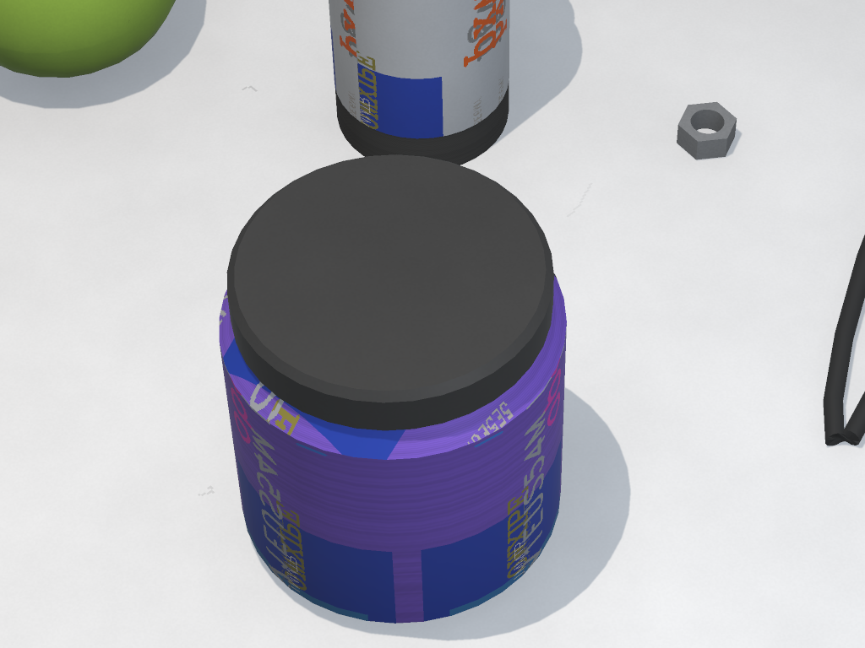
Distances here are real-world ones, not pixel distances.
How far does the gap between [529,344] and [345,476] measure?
0.056 metres

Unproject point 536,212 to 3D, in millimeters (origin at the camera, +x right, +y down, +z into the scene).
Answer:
(32, -34, 751)

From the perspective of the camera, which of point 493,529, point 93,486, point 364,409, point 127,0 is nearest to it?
point 364,409

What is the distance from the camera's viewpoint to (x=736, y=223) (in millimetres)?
746

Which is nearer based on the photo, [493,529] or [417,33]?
[493,529]

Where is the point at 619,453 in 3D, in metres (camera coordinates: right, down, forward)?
(0.053, 0.037, 0.691)

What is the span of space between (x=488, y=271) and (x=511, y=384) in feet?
0.096

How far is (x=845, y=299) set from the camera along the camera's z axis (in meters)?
0.720

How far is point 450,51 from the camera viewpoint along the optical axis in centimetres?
72.4

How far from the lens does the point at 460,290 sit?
0.601 m

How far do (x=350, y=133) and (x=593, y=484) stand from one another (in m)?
0.149

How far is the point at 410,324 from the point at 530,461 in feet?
0.175

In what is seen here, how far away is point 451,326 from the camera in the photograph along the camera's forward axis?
0.594m

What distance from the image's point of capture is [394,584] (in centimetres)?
63.6

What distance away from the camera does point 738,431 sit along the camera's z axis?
696mm

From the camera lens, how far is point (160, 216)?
75.3cm

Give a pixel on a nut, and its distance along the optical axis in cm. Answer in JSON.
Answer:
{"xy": [707, 120], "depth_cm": 76.9}

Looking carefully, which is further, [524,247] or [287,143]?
[287,143]
